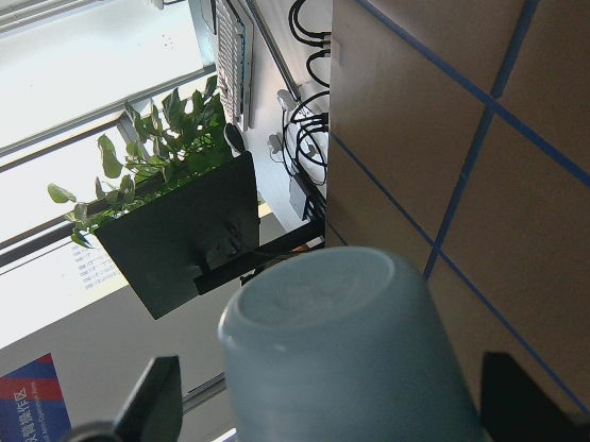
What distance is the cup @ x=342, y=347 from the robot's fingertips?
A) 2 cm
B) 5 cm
B) 5 cm
